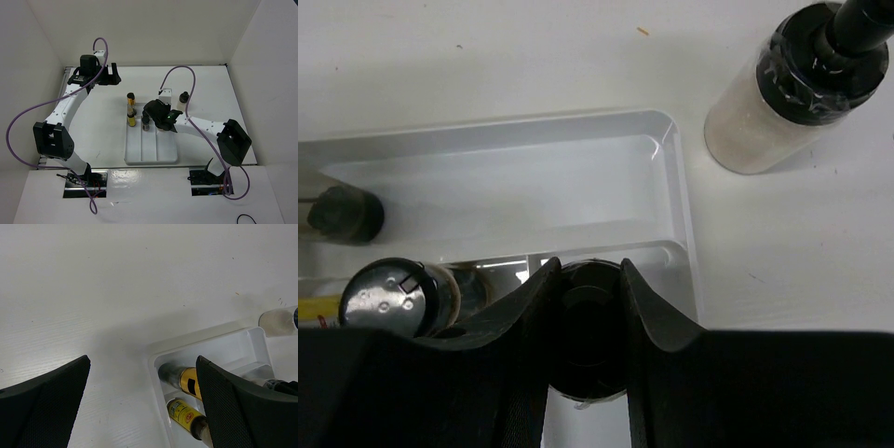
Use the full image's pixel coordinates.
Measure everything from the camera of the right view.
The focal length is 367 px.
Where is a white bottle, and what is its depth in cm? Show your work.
Pixel: (778, 108)
Opposite edges: (771, 36), (835, 121)
Span in the image = √((835 - 771)² + (121 - 36)²) = 106 px
True span ≈ 5.5 cm
Depth = focal length × true span / span in the image = 367 × 5.5 / 106 = 19.0 cm
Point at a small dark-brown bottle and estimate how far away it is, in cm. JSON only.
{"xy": [386, 294], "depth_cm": 15.1}
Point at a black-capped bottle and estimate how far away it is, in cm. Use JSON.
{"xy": [587, 341], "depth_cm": 12.0}
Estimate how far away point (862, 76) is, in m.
0.173
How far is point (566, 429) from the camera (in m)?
0.244
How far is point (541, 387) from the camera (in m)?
0.100
